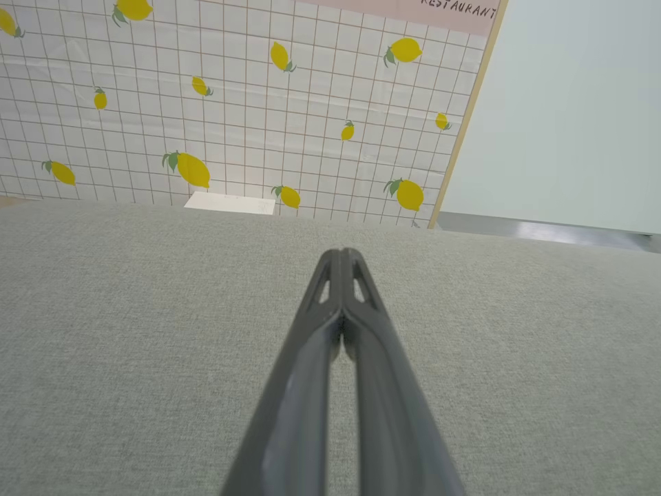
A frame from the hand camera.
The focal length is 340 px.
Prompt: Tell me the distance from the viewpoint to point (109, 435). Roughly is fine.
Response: 179 mm.

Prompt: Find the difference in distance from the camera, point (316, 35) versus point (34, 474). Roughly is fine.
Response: 552 mm.

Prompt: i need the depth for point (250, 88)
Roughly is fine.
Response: 760 mm.

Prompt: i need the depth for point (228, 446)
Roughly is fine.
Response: 183 mm.

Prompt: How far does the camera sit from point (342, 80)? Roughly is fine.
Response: 764 mm.

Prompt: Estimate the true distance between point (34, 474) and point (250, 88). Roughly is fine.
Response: 773 mm.

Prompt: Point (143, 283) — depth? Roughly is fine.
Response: 276 mm.

